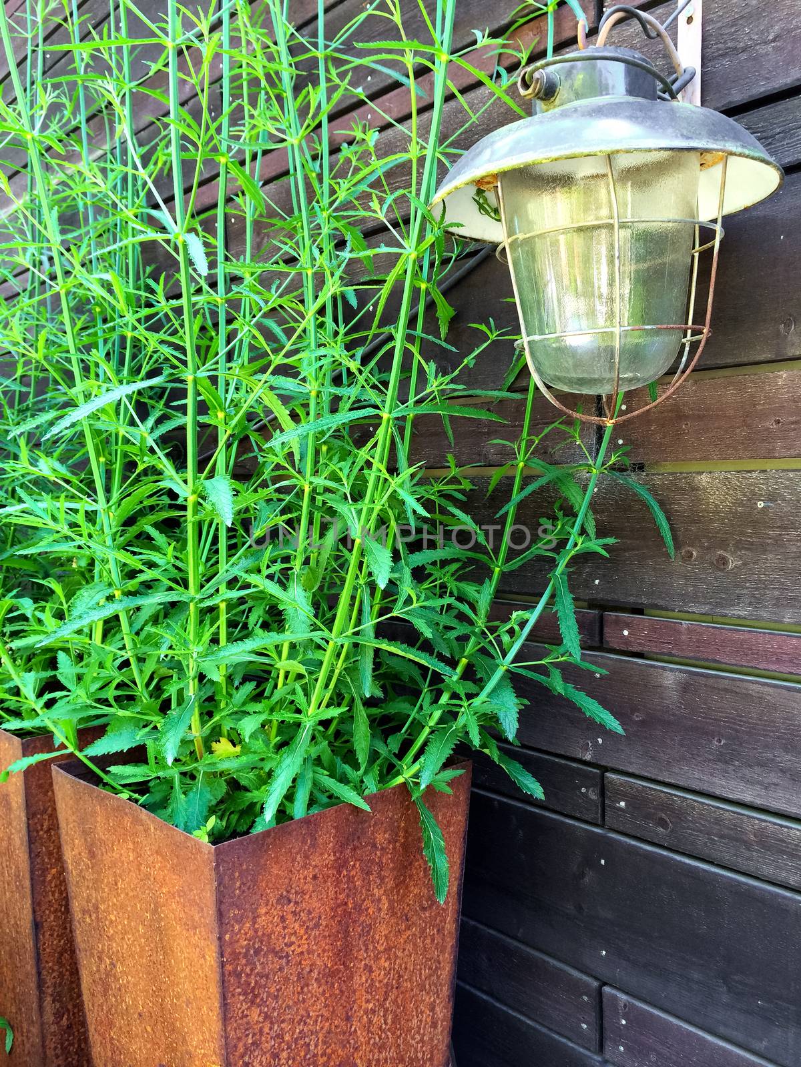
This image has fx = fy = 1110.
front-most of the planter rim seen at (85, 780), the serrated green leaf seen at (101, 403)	the serrated green leaf
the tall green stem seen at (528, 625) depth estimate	102 cm
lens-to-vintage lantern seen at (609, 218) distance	90 cm
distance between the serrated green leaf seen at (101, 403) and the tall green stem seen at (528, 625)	42 cm
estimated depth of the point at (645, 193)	91 cm
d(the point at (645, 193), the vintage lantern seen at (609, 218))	4 cm
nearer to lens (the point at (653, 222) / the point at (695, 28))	the point at (653, 222)
